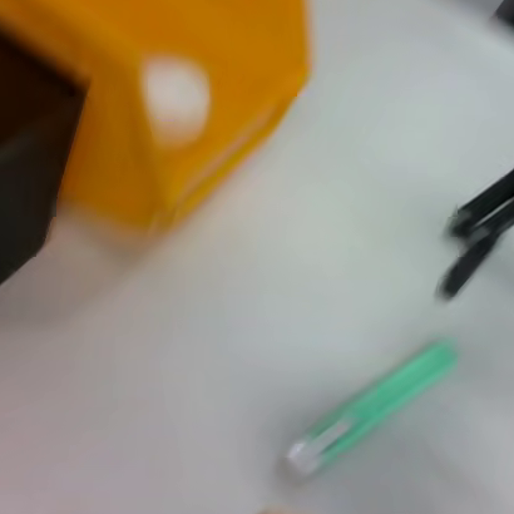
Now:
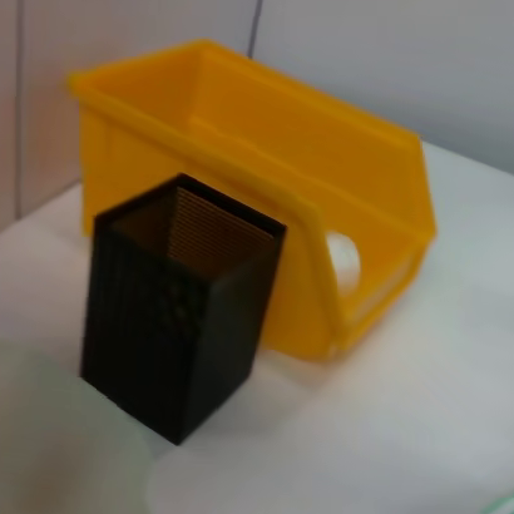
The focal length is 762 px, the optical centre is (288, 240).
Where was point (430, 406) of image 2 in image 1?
[267, 291]
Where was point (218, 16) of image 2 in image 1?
out of view
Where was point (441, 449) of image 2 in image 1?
[269, 346]
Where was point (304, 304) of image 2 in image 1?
[117, 170]
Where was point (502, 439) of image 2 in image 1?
[340, 334]
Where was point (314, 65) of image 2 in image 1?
out of view
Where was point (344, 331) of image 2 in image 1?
[166, 211]
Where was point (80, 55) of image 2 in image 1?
out of view
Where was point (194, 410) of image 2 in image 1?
out of view
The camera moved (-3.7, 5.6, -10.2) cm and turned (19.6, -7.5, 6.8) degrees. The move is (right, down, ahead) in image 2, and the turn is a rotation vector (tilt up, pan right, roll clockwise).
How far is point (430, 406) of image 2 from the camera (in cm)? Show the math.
In image 1: (267, 291)
Lens distortion: small
Corrected for the turn = (267, 291) rotated by (-19.6, 7.5, -6.8) degrees = (394, 567)
Parallax in y = 567 - 406 = 161 px
Pixels from centre = 567 - 240 = 327 px
Depth = (focal length · move down - pixels from centre · move ahead) / parallax = (762 · 5.6 - 327 · (-10.2)) / 161 = (4267.2 - (-3335.4)) / 161 = 7602.6 / 161 = 47.2 cm
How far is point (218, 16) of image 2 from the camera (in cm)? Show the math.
In image 1: out of view, so can't triangulate
Estimated depth ≈ 72.6 cm
